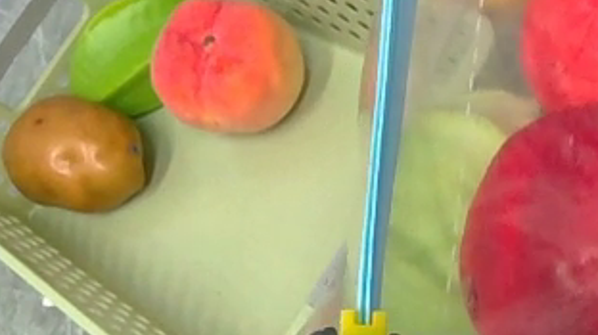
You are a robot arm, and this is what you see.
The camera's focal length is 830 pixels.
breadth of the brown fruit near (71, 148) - 8cm.
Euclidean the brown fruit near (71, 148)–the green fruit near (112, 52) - 7cm.
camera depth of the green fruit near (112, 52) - 49cm.
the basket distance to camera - 47cm.
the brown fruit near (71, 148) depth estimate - 46cm.
